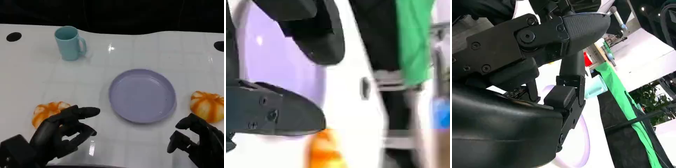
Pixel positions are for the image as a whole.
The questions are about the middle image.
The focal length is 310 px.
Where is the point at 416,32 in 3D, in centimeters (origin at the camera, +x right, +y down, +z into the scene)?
(22.7, -15.3, 94.5)

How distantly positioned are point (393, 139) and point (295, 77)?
3.397 ft

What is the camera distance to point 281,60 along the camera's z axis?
39.9 centimetres

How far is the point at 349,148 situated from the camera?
2.031ft

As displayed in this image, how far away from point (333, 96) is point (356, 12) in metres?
0.437

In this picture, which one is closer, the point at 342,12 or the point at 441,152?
the point at 342,12

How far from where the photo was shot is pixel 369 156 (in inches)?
29.38

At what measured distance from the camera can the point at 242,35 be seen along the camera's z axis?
0.304 metres

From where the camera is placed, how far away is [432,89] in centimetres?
151.8

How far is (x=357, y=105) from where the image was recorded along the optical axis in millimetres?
690

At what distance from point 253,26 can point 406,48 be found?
0.684m

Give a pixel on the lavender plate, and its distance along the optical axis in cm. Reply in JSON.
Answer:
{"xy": [267, 49], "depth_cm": 36.7}

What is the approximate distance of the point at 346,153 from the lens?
0.602 meters

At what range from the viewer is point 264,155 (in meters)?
0.351

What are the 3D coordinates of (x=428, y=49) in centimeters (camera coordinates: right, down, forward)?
(28.0, -11.1, 102.7)

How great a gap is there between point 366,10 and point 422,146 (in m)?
0.607
